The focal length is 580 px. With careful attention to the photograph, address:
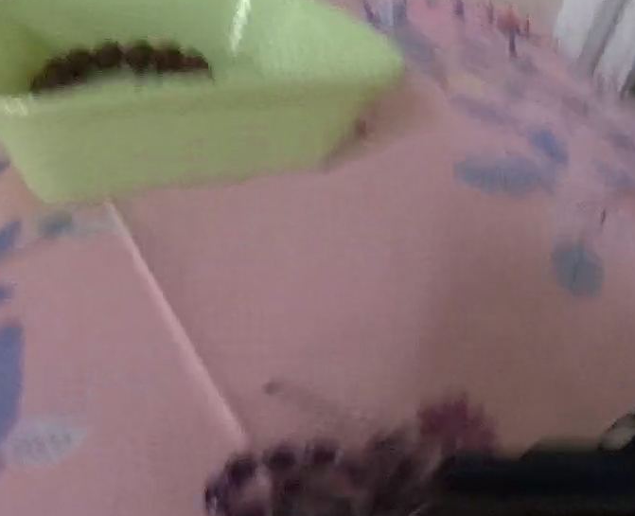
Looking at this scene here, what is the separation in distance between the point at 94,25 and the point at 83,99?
16.1cm

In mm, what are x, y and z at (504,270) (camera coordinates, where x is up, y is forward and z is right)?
(-3, 226, 75)

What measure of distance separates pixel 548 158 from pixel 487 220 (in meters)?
0.098

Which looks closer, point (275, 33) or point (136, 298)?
point (136, 298)

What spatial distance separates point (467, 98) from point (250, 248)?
0.218 meters

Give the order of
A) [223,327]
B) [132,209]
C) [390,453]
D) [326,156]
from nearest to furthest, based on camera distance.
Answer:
[390,453], [223,327], [132,209], [326,156]

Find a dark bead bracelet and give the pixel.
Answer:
(119, 62)

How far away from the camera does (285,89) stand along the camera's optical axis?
20.1 centimetres

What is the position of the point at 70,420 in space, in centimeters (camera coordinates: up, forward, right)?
(-4.1, 14.1, -6.6)

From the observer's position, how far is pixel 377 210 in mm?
238

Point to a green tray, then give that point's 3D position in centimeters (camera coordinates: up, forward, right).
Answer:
[185,151], at (4.0, 20.9, -4.7)

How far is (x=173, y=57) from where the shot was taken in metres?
0.299

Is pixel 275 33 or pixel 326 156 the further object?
pixel 275 33

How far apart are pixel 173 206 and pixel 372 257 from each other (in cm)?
7.6

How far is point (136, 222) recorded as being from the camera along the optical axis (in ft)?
0.673

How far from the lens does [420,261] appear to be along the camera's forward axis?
21.8 centimetres

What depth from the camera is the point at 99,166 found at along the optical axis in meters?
0.197

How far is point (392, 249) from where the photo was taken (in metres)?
0.220

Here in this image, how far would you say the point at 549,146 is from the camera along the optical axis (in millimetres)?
331
